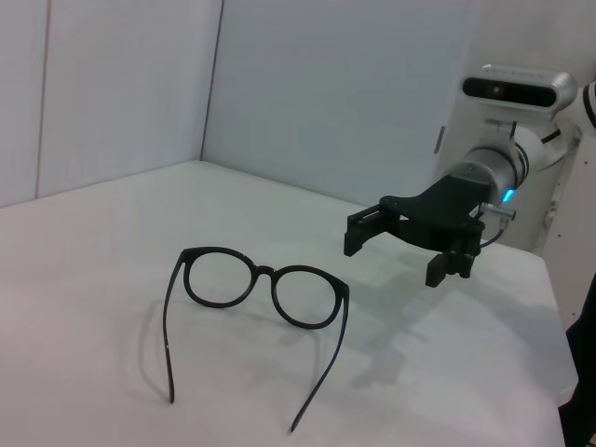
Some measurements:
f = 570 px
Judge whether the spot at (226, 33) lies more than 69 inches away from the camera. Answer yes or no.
no
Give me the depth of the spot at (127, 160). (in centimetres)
78.0 centimetres
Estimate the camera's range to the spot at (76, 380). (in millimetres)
367 millimetres
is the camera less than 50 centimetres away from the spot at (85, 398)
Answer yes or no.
yes
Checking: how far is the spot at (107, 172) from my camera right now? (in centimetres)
74.6 centimetres
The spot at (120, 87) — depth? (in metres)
0.712 metres
